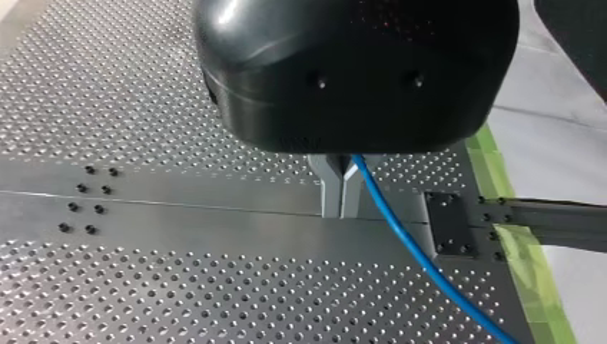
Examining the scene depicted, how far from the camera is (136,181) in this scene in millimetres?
565

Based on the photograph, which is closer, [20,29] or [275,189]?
[275,189]

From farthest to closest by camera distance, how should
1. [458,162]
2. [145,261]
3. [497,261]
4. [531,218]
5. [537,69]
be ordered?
[537,69]
[458,162]
[531,218]
[497,261]
[145,261]

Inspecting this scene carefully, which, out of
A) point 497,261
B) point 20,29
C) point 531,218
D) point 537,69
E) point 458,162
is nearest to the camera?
point 497,261

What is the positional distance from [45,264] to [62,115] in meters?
0.247

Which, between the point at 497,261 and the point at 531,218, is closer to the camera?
the point at 497,261

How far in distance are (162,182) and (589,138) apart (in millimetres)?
682

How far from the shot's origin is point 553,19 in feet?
3.259

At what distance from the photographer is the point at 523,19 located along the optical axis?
3.225 ft

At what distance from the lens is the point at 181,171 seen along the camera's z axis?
1.915 feet

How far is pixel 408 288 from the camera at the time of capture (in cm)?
50.8

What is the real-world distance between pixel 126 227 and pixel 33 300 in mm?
119

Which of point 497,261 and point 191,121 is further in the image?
point 191,121

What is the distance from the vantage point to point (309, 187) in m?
0.591

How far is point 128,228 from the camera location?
51.9cm

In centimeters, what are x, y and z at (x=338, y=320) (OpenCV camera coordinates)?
(3.3, 14.7, 47.7)

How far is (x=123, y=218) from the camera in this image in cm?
52.8

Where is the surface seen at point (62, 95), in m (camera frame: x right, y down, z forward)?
(-0.368, -0.135, 0.653)

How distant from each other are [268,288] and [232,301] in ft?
0.136

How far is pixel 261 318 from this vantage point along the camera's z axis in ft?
1.547

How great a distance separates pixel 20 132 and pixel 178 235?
0.285 m

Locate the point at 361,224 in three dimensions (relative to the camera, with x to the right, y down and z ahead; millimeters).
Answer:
(68, 50, 560)

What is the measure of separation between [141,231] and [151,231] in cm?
1.1
